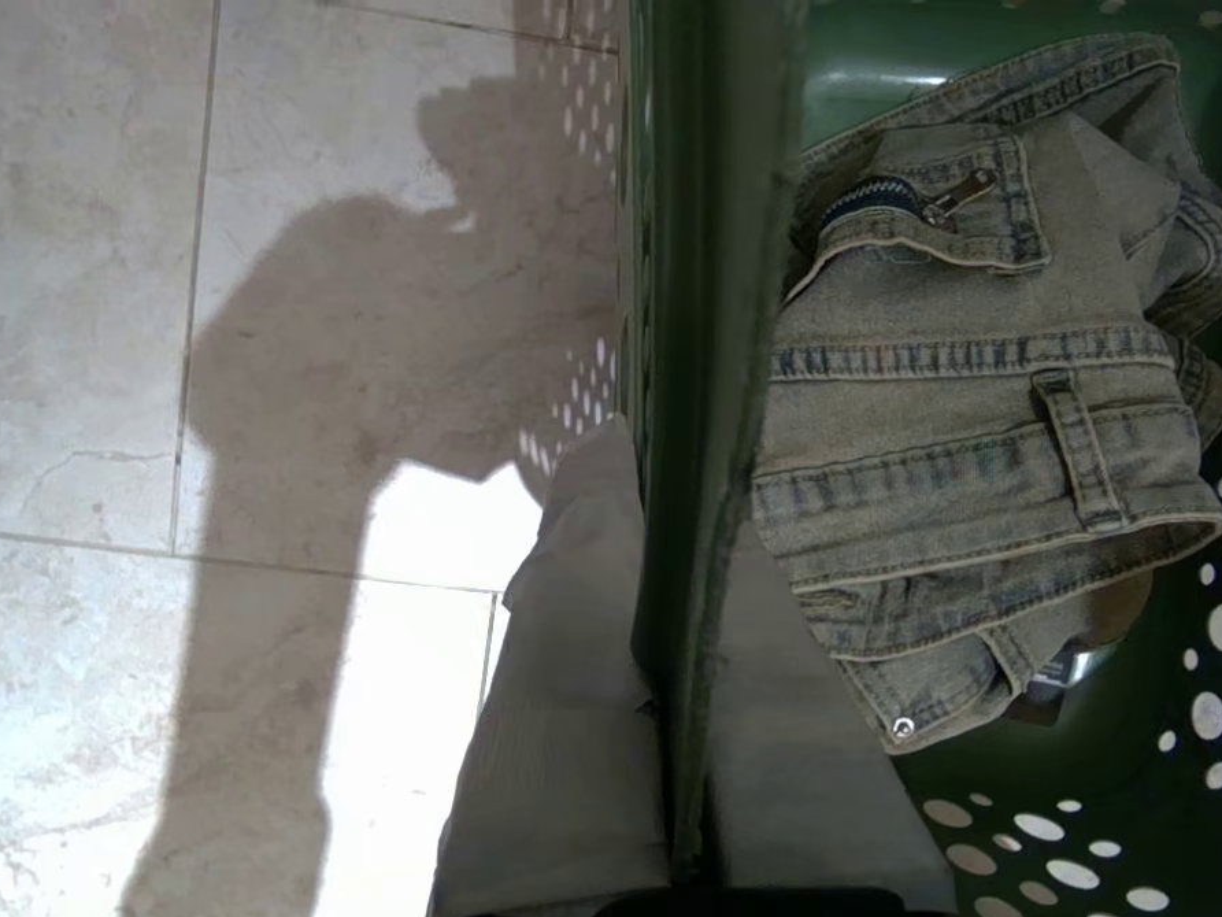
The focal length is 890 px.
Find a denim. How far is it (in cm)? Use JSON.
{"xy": [999, 406], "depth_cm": 30.9}
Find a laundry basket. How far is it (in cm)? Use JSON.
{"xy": [1188, 831], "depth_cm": 32.0}
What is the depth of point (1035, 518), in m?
0.300
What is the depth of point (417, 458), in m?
0.574
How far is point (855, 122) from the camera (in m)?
0.379
